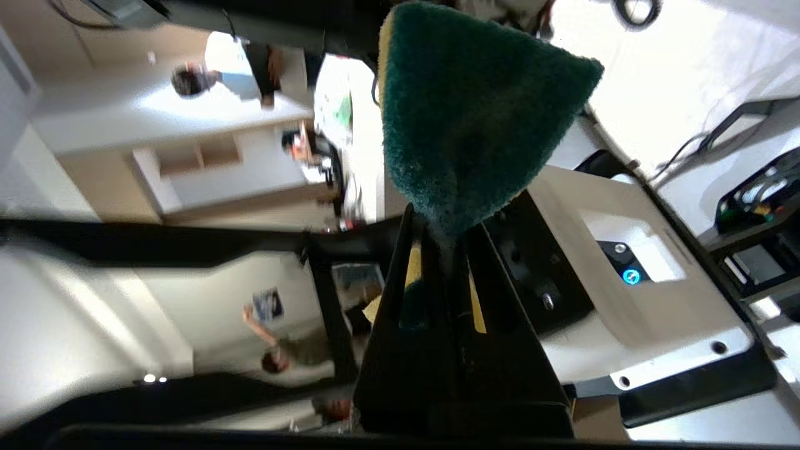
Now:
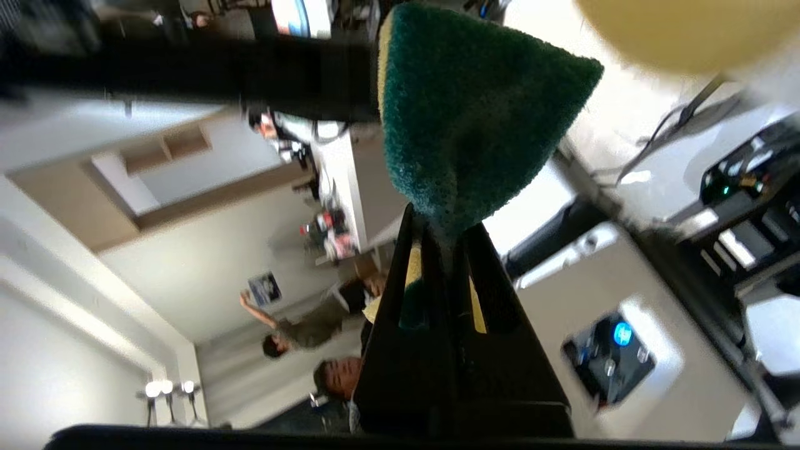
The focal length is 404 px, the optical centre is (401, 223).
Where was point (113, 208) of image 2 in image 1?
[144, 201]
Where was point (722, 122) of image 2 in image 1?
[738, 151]
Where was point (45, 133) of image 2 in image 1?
[97, 124]
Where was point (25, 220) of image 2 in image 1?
[62, 201]
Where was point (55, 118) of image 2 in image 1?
[109, 111]
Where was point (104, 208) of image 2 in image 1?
[134, 200]
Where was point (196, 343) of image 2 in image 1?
[195, 350]
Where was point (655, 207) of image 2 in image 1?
hidden
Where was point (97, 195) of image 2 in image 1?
[131, 188]
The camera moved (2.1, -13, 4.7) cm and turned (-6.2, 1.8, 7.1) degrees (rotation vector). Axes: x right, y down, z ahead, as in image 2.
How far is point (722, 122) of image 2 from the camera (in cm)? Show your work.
Same point in image 1: (738, 151)
Lens distortion: small
With the camera's turn undone = (738, 151) rotated by (6.2, -1.8, -7.1) degrees = (713, 66)
Disparity in y = 66 - 122 = -56 px
Pixels from centre = 66 - 223 = -157 px
Depth = (focal length · move down - pixels from centre · move ahead) / disparity = (404 · (-13) - (-157) · 4.7) / (-56) = (-5252 - (-737.9)) / (-56) = -4514.1 / (-56) = 80.6 cm
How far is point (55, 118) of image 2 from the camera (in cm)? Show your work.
Same point in image 1: (109, 111)
Lens distortion: small
With the camera's turn undone = (109, 111) rotated by (6.2, -1.8, -7.1) degrees = (64, 100)
Disparity in y = 100 - 118 = -18 px
Pixels from centre = 100 - 223 = -123 px
Depth = (focal length · move down - pixels from centre · move ahead) / disparity = (404 · (-13) - (-123) · 4.7) / (-18) = (-5252 - (-578.1)) / (-18) = -4673.9 / (-18) = 259.7 cm
